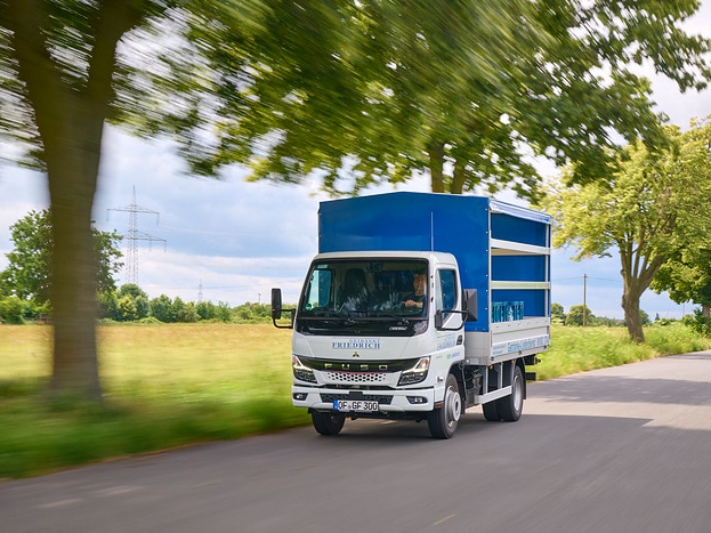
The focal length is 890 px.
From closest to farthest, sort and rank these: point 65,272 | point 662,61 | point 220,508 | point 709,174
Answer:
1. point 220,508
2. point 65,272
3. point 662,61
4. point 709,174

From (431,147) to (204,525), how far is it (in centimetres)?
815

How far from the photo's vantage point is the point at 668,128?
145 ft

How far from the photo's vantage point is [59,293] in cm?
1119

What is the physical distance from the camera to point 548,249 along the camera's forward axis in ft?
51.1

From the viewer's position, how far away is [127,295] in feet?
228

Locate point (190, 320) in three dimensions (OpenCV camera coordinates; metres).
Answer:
(-9.96, 3.23, 53.50)

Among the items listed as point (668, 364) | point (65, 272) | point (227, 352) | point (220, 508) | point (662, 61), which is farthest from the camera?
point (668, 364)

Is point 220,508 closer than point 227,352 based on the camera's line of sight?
Yes

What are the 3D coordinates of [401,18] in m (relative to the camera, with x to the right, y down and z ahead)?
(0.50, -2.70, 9.66)

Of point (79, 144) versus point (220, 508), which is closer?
point (220, 508)

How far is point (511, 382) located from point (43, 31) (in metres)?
8.27

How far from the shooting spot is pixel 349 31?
31.4 feet

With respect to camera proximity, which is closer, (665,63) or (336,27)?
(336,27)

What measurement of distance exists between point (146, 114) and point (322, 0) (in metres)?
5.08

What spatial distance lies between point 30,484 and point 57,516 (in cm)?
144

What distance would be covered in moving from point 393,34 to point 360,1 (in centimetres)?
51

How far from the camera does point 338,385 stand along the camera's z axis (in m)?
11.0

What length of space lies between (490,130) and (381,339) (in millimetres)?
8834

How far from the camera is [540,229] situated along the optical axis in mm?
15423

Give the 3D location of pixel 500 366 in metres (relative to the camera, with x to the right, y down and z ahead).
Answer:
(2.15, 1.49, 13.12)

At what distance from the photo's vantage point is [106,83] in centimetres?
1178

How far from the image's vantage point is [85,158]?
11.4 meters
